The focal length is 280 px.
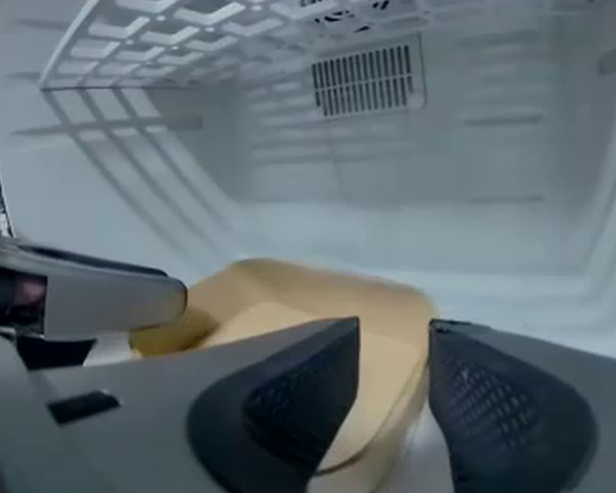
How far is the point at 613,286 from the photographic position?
11.0 centimetres

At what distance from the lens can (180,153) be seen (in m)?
0.276

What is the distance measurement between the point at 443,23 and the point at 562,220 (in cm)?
17.2

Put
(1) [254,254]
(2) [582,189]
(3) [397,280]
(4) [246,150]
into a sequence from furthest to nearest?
1. (1) [254,254]
2. (4) [246,150]
3. (3) [397,280]
4. (2) [582,189]

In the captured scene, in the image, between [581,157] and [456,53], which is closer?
[581,157]

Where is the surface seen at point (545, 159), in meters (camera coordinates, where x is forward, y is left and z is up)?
(0.144, -0.161, 0.054)

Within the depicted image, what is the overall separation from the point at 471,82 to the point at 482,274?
6.08 inches

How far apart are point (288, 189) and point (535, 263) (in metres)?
0.232

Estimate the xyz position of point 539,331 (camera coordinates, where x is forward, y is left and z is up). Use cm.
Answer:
(18.1, -17.6, -7.9)

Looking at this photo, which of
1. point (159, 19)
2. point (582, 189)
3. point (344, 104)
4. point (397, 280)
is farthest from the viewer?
point (397, 280)

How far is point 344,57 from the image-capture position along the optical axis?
7.76 inches

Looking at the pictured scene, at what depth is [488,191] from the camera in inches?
6.99

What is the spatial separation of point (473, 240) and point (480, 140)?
8.0 cm

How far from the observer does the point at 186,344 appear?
0.656ft

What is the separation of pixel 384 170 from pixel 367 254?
0.080 metres

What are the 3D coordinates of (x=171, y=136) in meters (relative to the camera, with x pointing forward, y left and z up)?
(0.264, 0.137, 0.098)

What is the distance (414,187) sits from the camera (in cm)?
21.0

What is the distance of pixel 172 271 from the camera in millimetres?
296

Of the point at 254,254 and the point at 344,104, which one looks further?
the point at 254,254

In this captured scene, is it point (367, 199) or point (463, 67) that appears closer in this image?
point (463, 67)

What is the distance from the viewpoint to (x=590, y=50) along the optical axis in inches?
3.44

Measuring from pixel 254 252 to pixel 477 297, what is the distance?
0.797 ft

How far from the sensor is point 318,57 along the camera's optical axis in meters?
0.210
